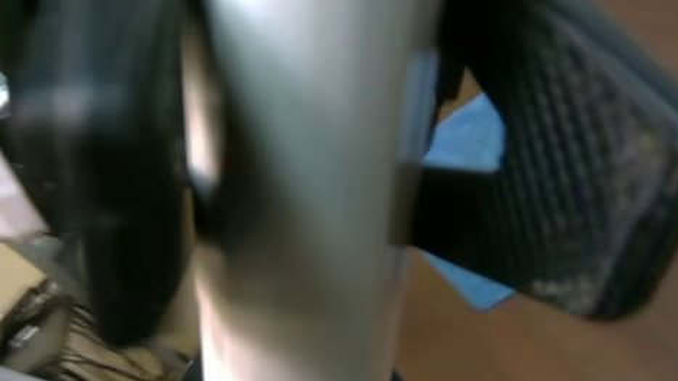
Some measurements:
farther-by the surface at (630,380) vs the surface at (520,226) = 11.6 inches.
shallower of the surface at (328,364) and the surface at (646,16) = The surface at (328,364).
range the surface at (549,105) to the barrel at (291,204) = 1.3 inches.
